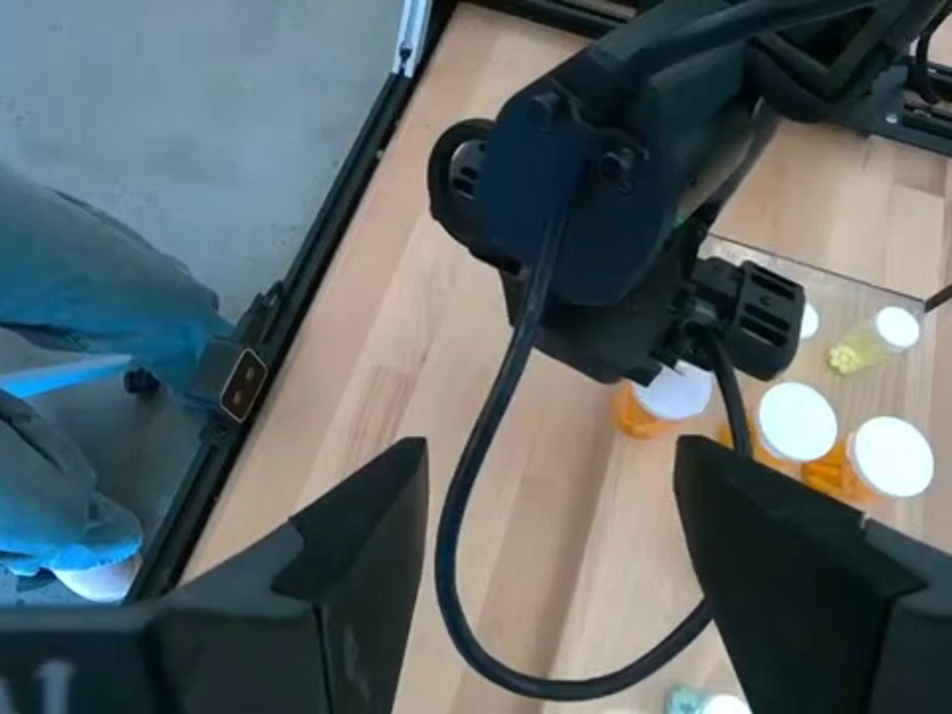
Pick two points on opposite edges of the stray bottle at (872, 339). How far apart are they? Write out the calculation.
Physical size ≈ 6.4 cm
Edges: (829, 362), (916, 318)
Size in the image = sqrt((916 - 829)^2 + (362 - 318)^2) = 97 px
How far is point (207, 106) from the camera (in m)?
1.534
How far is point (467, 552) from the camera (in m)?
0.430
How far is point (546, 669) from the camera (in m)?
0.406
